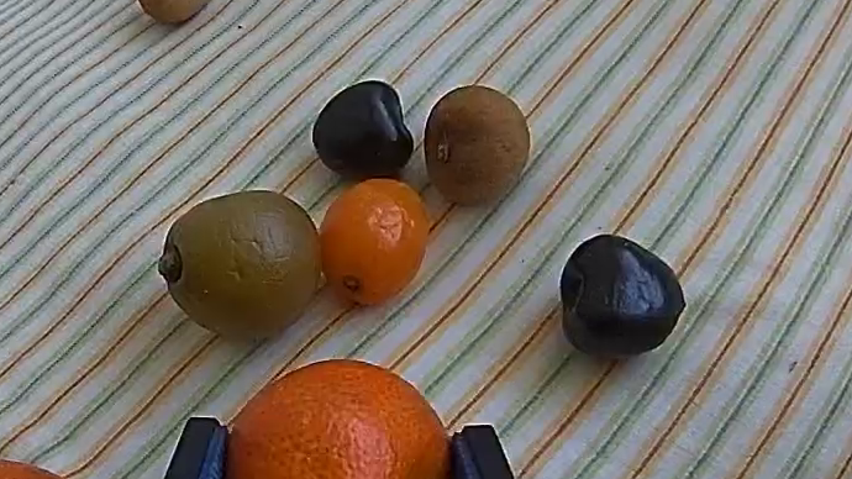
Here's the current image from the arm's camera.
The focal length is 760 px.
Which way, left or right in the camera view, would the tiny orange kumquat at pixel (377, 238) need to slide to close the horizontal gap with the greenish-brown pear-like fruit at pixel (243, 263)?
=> left
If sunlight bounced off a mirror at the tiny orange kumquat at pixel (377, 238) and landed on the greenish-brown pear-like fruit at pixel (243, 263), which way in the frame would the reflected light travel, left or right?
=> left
